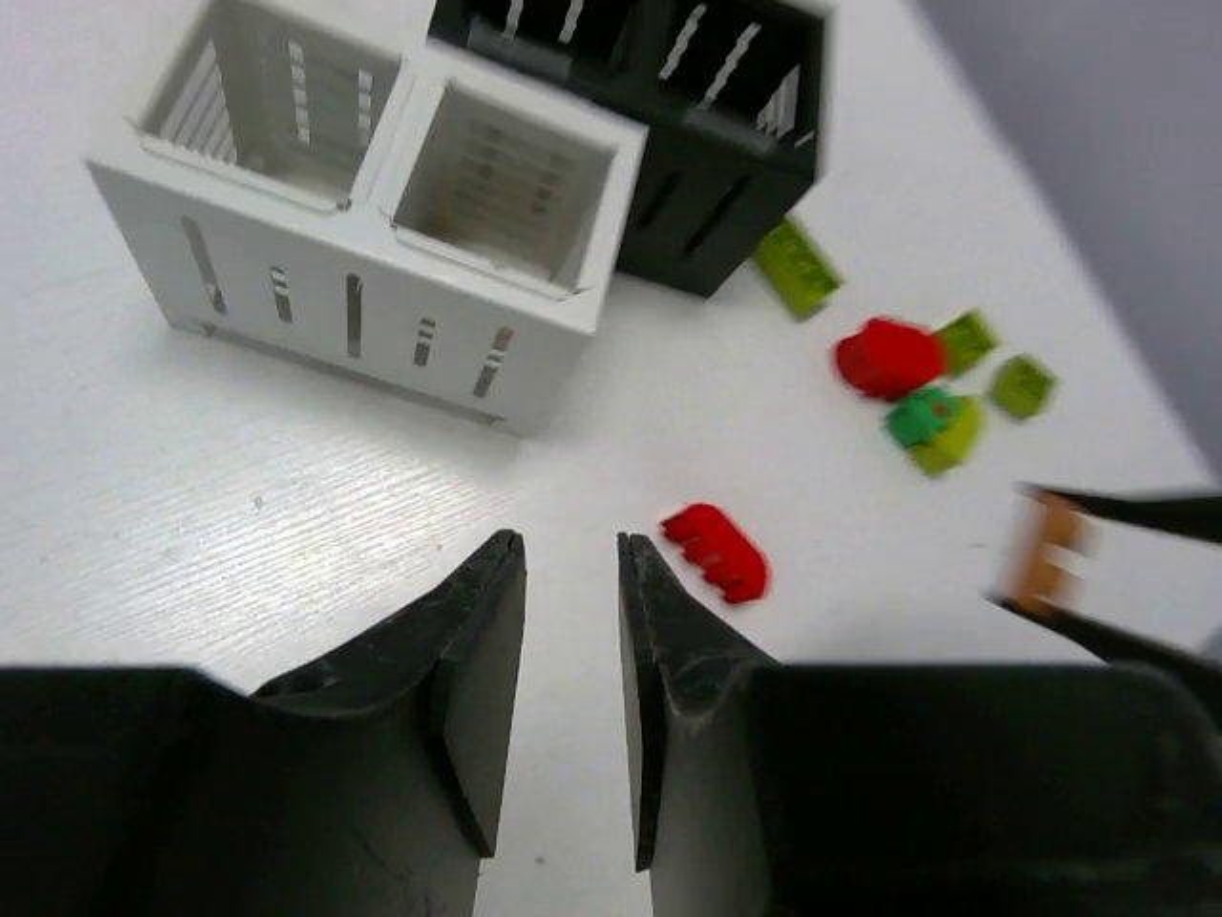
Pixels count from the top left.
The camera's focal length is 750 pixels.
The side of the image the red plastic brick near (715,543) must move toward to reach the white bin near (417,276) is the left.
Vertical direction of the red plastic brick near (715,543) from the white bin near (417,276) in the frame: down
